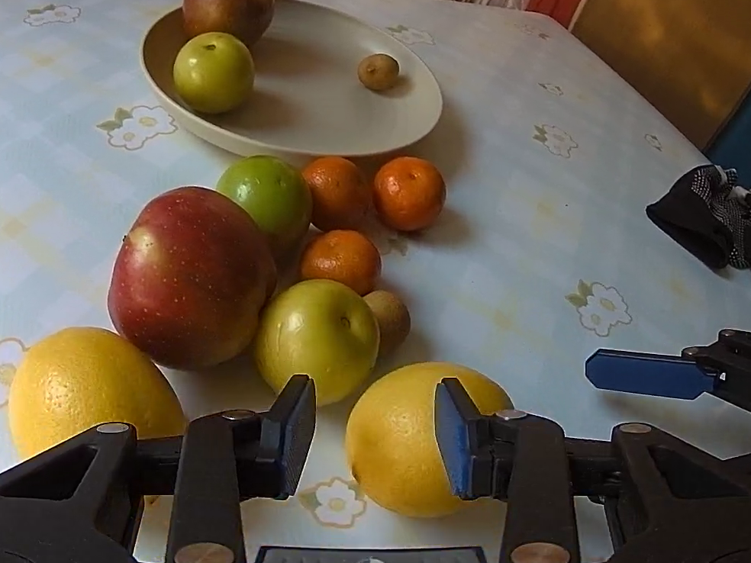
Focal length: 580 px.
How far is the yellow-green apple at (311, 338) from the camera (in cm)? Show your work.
Real size: about 4.4 cm
Endpoints: (260, 322), (377, 359)
Apparent size = sqrt((377 - 260)^2 + (359 - 322)^2) = 123 px
Distance from the camera = focal length * real size / apparent size = 580 * 4.4 / 123 = 20.7 cm
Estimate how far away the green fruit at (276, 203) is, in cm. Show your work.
Real size: about 4.3 cm
Endpoints: (241, 159), (303, 237)
Apparent size = sqrt((303 - 241)^2 + (237 - 159)^2) = 100 px
Distance from the camera = focal length * real size / apparent size = 580 * 4.3 / 100 = 24.9 cm
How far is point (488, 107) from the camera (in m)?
0.43
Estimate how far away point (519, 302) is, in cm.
29.5
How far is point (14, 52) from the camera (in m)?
0.31
